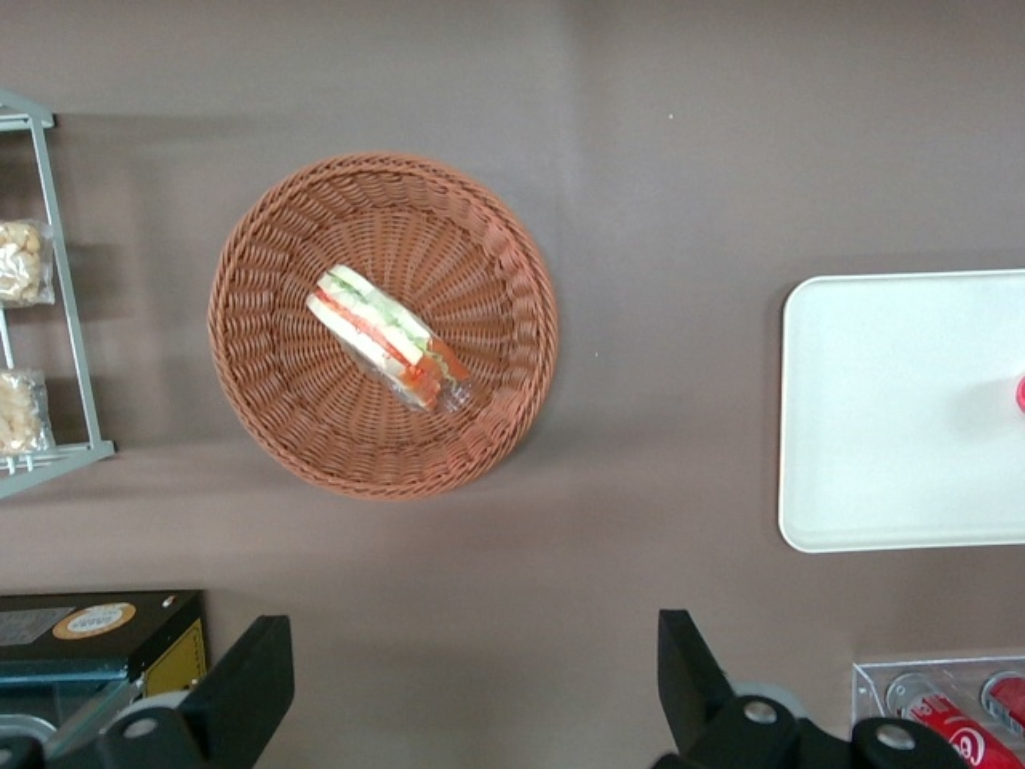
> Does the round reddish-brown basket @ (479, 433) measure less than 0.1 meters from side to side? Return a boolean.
False
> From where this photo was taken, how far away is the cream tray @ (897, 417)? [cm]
58.9 centimeters
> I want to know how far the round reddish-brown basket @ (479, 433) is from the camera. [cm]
56.4 centimeters
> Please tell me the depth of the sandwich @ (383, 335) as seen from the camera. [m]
0.474 meters
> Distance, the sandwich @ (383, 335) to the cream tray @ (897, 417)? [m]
0.484 meters
